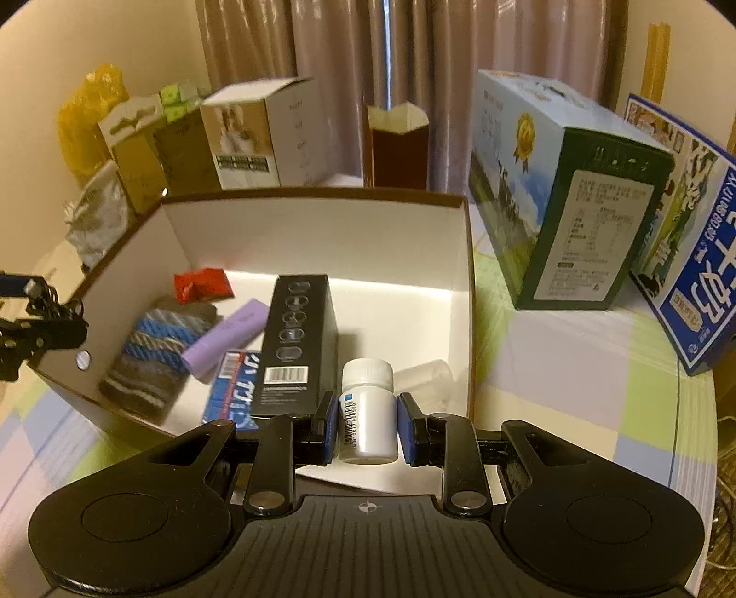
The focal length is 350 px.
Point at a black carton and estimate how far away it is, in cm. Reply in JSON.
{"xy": [297, 368], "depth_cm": 22.0}
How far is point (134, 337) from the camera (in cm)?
31.3
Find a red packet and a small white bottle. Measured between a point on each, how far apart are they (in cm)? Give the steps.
Red packet: pixel (208, 283), depth ≈ 36.7 cm
Small white bottle: pixel (366, 401), depth ≈ 13.0 cm
Offset across the image ≈ 19.8 cm
Depth offset = 36.7 − 13.0 = 23.7 cm
Total distance = √(offset across the image² + depth offset²) = √(19.8² + 23.7²) = 30.9 cm
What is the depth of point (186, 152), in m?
0.960
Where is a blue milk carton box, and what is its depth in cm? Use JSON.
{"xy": [566, 181], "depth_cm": 22.7}
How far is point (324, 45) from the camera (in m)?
1.062
